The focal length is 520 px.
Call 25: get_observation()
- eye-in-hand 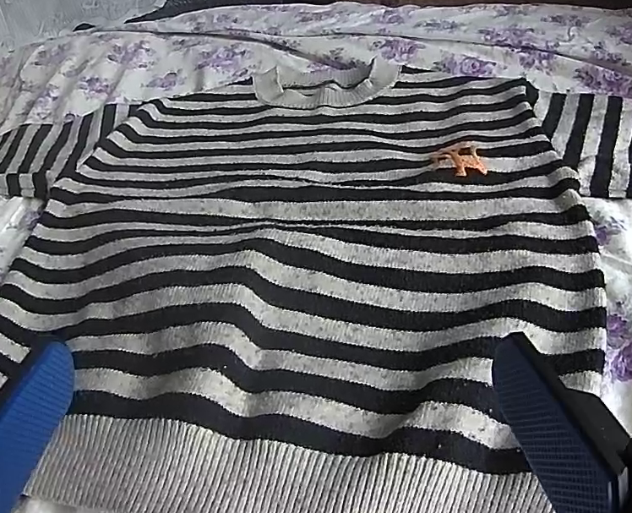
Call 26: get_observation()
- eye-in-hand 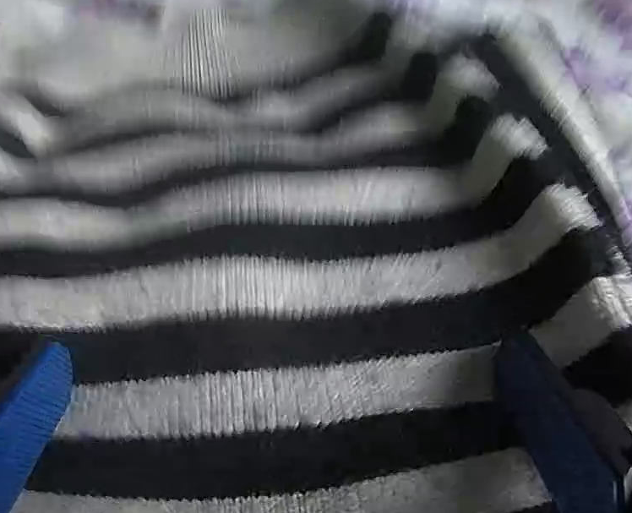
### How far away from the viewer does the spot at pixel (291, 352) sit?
about 0.114 metres

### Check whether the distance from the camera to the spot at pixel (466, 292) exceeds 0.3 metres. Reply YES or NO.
NO

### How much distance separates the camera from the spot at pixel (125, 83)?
about 0.187 metres

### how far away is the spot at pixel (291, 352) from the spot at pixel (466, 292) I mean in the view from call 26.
about 0.043 metres

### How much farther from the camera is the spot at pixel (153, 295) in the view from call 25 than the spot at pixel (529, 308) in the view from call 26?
0.175 metres

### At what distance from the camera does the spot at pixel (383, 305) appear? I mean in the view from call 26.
about 0.120 metres

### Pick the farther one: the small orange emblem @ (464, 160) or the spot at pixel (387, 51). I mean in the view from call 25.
the spot at pixel (387, 51)

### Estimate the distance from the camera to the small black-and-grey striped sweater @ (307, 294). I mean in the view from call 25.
about 0.296 metres

